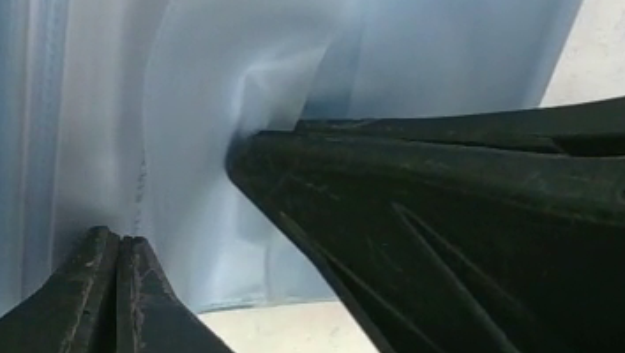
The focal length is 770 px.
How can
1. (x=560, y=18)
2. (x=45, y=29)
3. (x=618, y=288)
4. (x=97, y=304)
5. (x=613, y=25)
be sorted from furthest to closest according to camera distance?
1. (x=613, y=25)
2. (x=560, y=18)
3. (x=618, y=288)
4. (x=45, y=29)
5. (x=97, y=304)

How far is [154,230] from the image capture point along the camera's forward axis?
0.530 feet

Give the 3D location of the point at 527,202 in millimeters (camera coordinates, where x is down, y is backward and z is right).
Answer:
(4, -141, 35)

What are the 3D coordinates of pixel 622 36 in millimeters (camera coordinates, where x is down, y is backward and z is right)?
(-46, -276, 99)

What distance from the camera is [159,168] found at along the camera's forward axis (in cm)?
15.4

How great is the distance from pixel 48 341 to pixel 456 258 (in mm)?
89

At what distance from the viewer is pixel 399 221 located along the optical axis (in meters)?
0.16

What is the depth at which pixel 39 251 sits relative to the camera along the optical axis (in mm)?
144

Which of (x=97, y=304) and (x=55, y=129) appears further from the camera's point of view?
(x=55, y=129)

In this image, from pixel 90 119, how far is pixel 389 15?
74mm

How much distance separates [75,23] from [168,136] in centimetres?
3.5

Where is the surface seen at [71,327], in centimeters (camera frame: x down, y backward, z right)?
(1.9, -9.1, -2.9)

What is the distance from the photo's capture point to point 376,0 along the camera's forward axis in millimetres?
171

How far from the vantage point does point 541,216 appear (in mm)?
143

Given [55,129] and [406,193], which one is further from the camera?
[406,193]

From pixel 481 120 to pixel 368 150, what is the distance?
24 mm

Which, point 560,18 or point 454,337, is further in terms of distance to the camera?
point 560,18

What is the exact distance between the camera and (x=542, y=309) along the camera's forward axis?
15.2 centimetres

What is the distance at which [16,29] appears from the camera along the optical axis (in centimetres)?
12.0

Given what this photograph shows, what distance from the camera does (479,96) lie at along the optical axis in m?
0.20

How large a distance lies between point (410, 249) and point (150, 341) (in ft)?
0.26

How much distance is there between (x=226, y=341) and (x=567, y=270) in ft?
0.33

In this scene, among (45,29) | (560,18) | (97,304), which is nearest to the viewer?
(97,304)
